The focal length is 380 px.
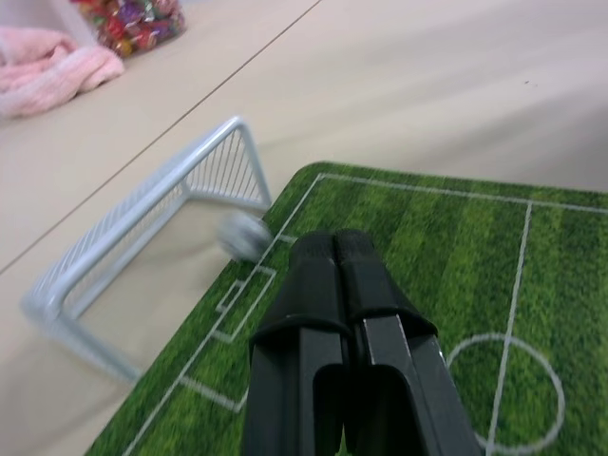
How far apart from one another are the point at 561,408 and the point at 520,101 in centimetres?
20.2

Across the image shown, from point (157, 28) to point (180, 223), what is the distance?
43.2 cm

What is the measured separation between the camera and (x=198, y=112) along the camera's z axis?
34.8 centimetres

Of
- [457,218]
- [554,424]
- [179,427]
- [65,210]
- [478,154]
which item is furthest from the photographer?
[65,210]

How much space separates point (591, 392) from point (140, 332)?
0.568 feet

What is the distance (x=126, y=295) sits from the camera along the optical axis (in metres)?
0.20

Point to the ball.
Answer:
[244,235]

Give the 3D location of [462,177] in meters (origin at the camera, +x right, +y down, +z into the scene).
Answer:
(0.079, -0.026, 0.186)

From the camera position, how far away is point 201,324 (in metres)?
0.16

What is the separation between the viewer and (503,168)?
0.608ft

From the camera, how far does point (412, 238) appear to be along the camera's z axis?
0.16 meters

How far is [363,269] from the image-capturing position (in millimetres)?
76

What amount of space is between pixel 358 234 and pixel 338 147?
6.47 inches

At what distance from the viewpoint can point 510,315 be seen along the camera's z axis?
0.415 feet

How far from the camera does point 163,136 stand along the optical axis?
1.085 ft

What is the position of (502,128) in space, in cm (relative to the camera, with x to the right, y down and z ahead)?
(11.7, -6.0, 22.0)

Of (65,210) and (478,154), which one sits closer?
(478,154)

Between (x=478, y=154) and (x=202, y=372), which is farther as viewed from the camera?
(x=478, y=154)
